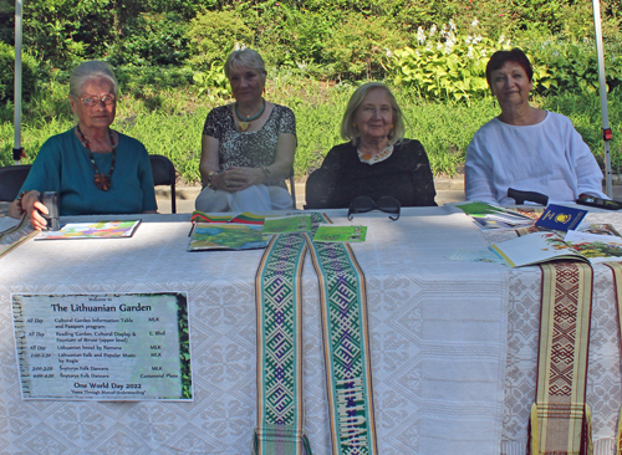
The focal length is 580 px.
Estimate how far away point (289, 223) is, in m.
1.997
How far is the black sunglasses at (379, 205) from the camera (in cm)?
223.6
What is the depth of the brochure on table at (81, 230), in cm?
197.2
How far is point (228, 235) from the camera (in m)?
1.822
